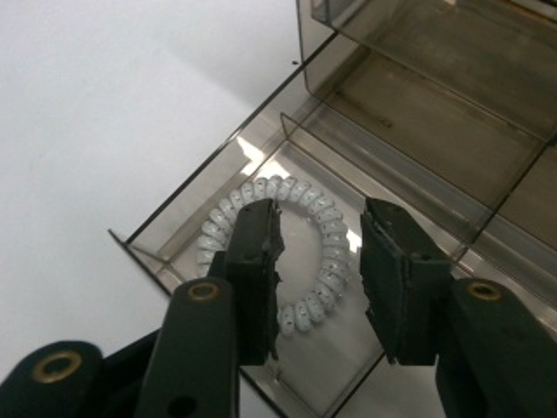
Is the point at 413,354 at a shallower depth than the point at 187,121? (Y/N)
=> Y
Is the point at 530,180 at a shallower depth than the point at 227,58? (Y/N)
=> Y
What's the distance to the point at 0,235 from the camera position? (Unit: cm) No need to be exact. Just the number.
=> 15
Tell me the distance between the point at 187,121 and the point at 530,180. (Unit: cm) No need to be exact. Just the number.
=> 13
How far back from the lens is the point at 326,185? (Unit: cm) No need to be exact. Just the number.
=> 14
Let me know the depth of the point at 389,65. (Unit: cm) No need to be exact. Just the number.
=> 15
